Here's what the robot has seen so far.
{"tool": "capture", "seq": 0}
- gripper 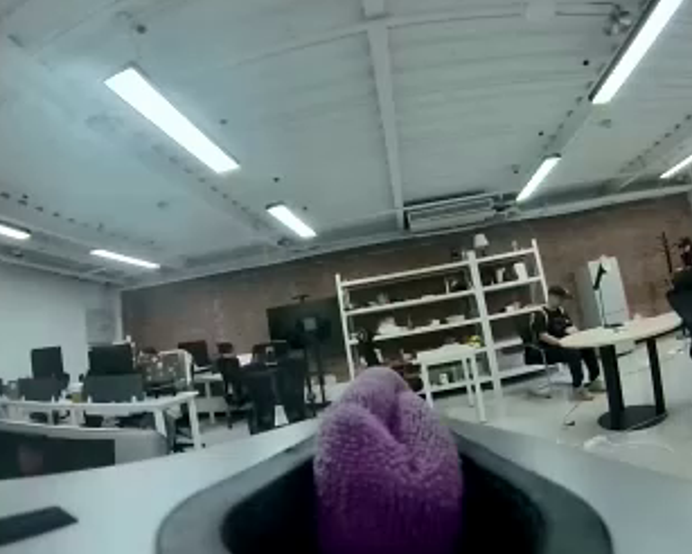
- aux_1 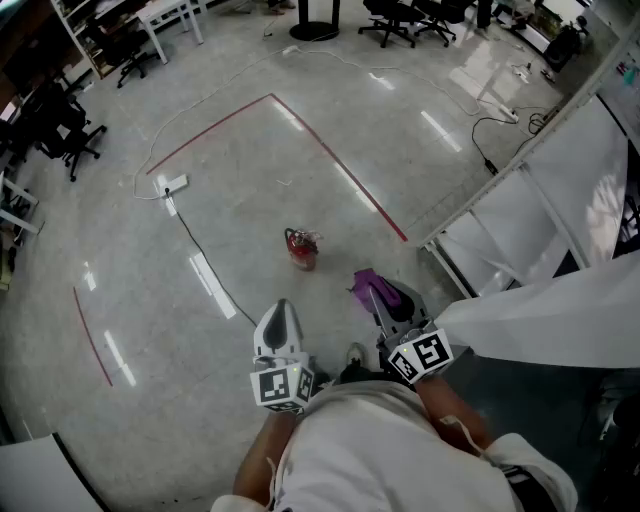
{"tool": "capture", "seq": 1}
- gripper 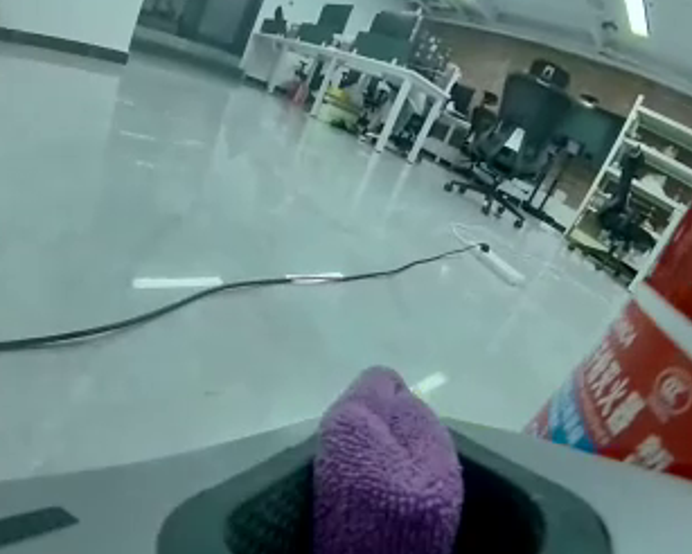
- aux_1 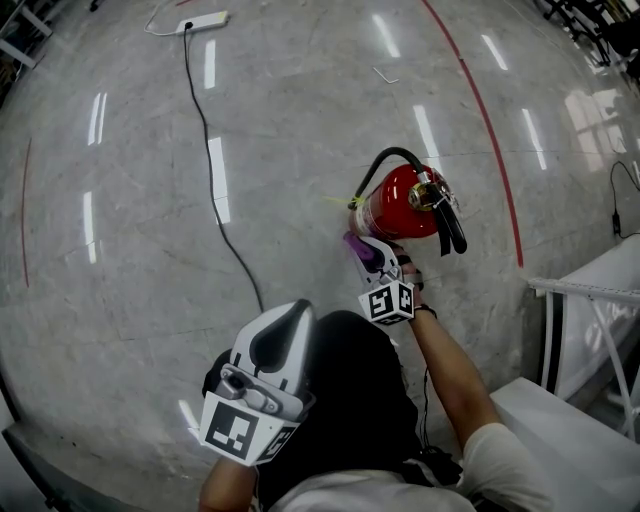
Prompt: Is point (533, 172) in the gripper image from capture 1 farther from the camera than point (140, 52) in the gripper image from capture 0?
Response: Yes.

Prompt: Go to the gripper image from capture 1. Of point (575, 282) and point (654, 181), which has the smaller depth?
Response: Point (575, 282).

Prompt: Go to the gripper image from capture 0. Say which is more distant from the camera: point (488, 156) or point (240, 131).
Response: Point (488, 156).

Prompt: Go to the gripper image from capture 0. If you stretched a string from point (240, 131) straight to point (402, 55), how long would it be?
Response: 142 cm.

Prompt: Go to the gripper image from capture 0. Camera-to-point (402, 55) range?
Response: 194 cm.

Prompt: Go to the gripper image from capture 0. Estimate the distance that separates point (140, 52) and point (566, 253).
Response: 535 cm.

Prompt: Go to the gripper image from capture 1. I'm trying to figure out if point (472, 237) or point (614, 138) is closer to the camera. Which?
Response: Point (472, 237).

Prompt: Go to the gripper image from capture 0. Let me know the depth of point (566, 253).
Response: 436 cm.

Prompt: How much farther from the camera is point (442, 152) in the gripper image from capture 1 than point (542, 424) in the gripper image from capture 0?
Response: 278 cm.

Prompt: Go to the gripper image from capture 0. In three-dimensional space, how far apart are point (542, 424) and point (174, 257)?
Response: 553 cm.

